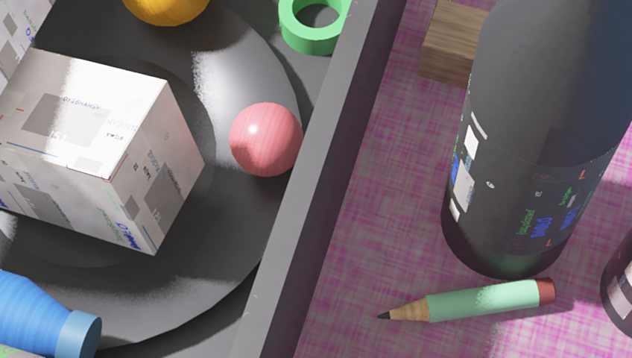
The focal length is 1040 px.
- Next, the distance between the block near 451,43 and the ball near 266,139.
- about 13.3 cm
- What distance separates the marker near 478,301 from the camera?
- about 58.0 cm
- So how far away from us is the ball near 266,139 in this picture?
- about 57.9 cm
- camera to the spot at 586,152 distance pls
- about 45.4 cm
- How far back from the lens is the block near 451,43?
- about 62.7 cm
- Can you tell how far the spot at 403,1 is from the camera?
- about 66.3 cm
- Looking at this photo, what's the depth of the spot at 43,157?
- about 52.4 cm
